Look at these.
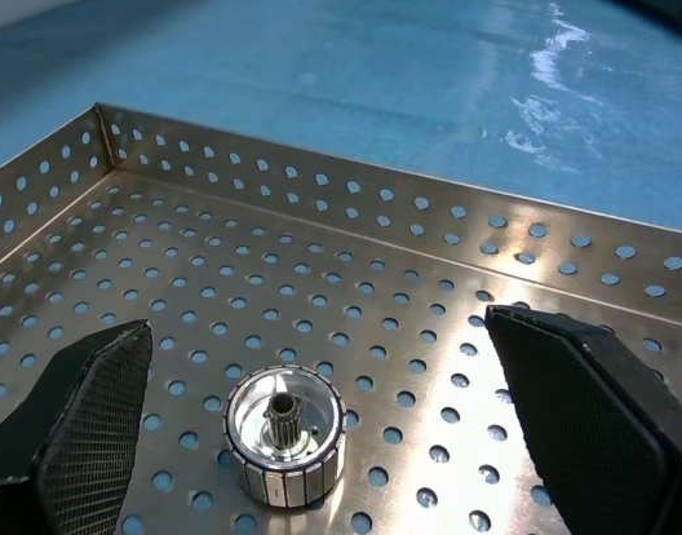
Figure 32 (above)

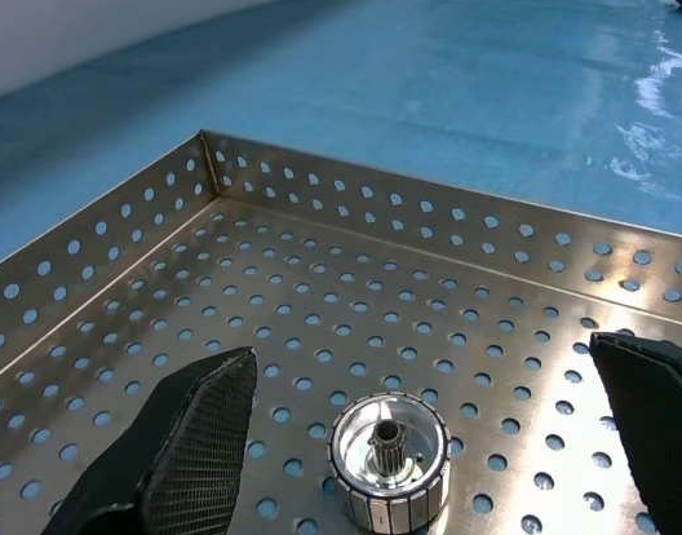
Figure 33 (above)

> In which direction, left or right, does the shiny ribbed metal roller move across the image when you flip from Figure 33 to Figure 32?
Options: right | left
left
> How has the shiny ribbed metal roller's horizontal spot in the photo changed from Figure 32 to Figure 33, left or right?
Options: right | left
right
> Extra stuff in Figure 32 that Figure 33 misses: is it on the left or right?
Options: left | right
right
